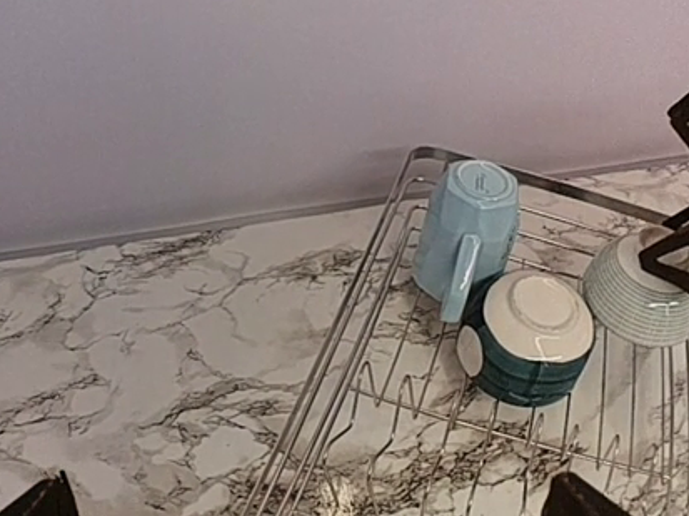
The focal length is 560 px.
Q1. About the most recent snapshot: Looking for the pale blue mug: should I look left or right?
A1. right

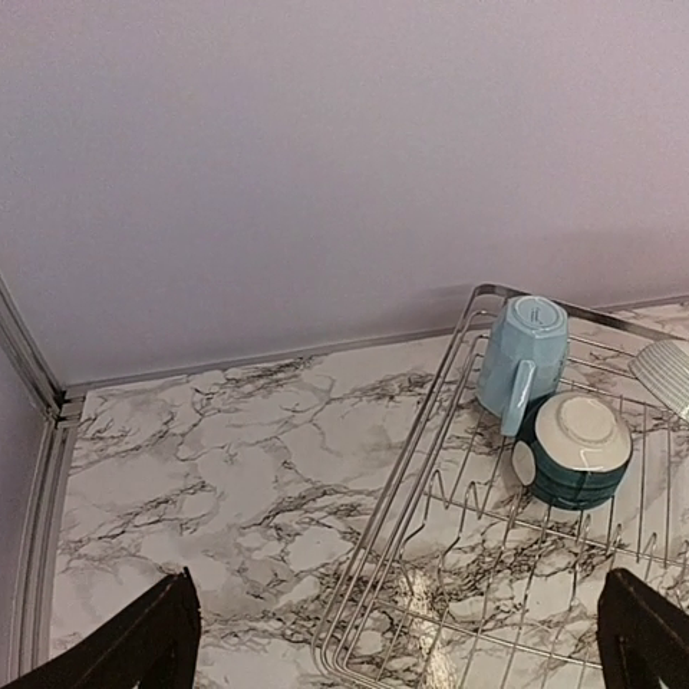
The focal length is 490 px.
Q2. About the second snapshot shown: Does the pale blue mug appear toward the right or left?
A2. right

